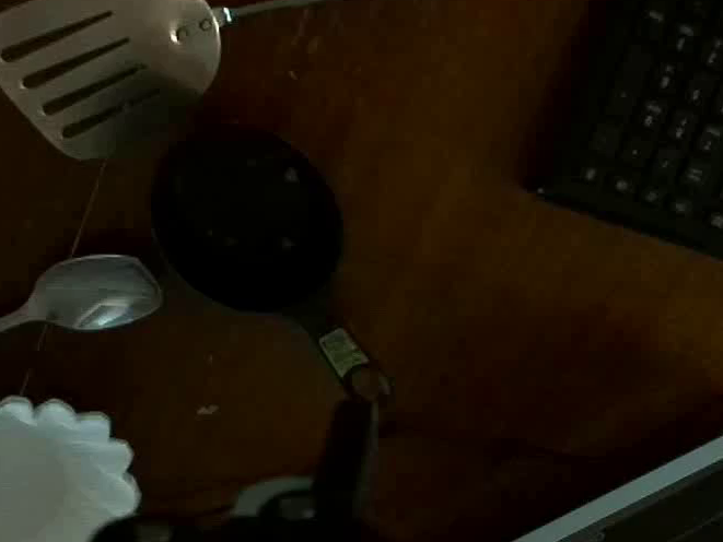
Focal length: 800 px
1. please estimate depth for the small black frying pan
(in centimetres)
Close to 38.8 centimeters.
